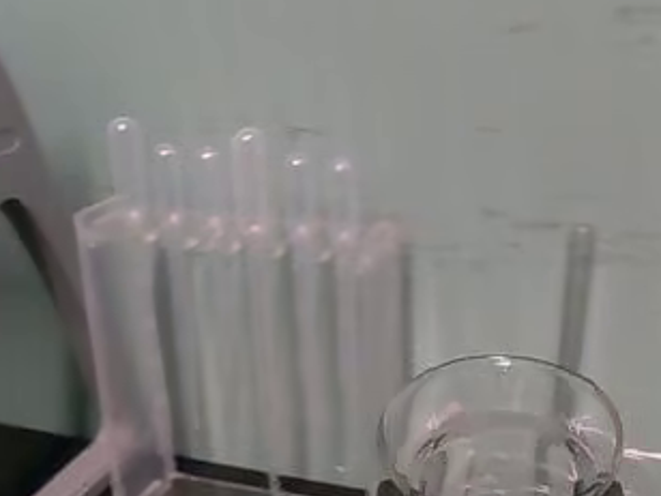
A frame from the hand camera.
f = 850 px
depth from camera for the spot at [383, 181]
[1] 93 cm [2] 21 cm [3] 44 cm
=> [3] 44 cm
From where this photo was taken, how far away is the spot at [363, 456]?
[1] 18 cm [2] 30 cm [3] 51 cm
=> [3] 51 cm
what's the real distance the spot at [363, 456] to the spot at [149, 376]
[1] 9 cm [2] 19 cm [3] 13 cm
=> [3] 13 cm
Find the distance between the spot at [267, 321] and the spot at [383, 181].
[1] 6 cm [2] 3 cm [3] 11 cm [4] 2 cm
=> [3] 11 cm
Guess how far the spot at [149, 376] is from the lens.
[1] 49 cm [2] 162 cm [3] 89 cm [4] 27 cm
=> [1] 49 cm
